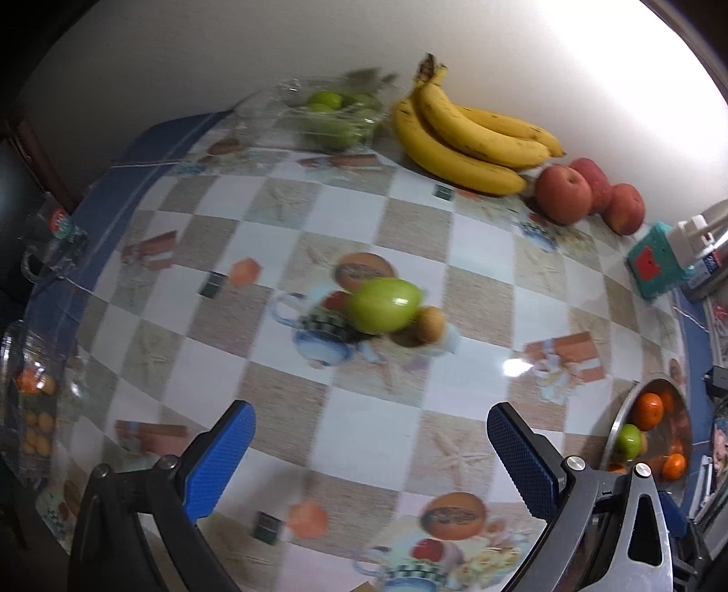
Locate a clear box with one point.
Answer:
[34, 410]

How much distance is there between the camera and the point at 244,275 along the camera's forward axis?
22.6 cm

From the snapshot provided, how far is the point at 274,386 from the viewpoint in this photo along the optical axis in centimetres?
19.4

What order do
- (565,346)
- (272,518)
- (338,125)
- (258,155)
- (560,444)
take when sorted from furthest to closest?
(258,155)
(338,125)
(565,346)
(560,444)
(272,518)

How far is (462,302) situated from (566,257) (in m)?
0.155

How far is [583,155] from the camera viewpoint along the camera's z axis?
0.917 ft

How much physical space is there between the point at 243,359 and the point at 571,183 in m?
0.377

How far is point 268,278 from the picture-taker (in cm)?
22.6

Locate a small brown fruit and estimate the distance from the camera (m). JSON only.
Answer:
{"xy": [430, 322], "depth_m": 0.194}

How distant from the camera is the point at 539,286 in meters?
0.235

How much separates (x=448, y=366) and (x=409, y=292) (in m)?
0.065

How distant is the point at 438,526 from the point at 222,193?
377 millimetres

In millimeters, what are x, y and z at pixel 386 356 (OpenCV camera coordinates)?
(13, 27, 207)

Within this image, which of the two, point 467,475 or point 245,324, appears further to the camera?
point 245,324

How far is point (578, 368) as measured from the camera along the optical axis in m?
0.206

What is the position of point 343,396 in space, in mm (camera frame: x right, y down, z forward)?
(-18, 54, 195)

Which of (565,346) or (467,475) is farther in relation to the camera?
(565,346)

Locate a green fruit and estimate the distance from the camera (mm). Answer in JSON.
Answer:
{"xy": [383, 304], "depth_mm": 185}

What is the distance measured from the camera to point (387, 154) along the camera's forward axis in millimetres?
298

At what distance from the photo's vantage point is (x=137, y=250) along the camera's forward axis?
234 mm
